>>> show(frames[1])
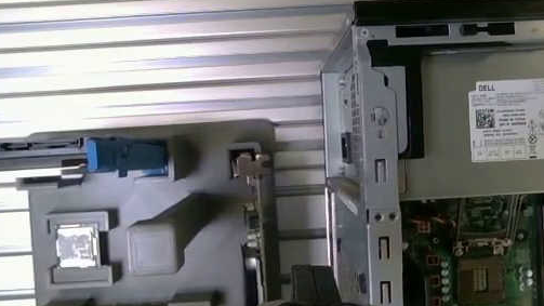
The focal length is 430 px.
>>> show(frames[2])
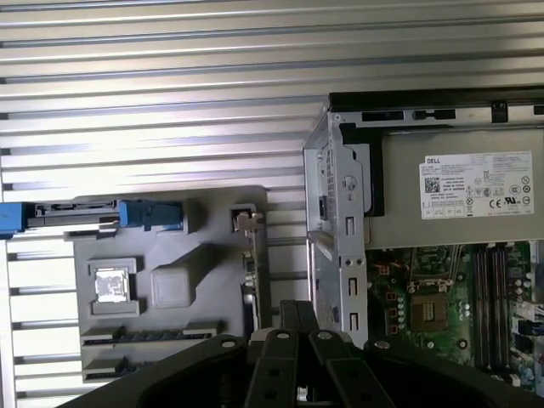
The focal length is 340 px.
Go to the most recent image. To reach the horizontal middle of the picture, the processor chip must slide right.
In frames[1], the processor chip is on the left.
